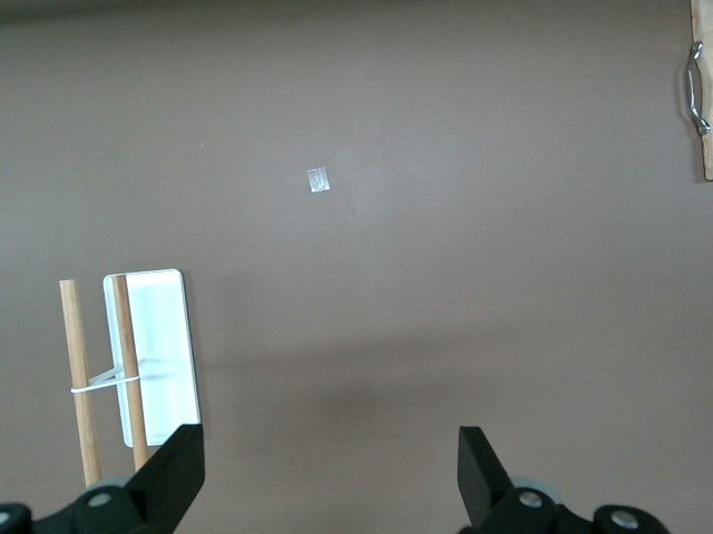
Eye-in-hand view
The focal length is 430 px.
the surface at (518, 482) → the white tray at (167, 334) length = 20.5 inches
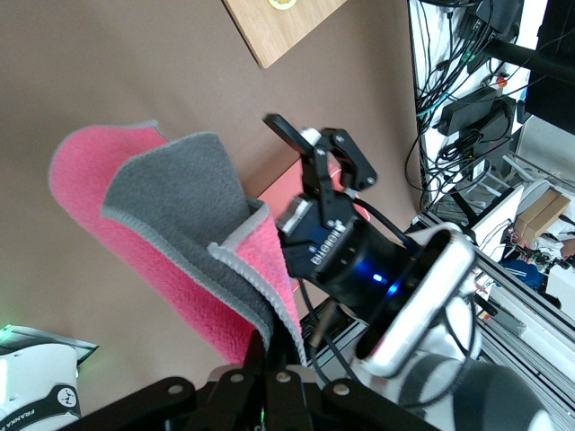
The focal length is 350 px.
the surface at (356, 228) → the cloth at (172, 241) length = 6.6 inches
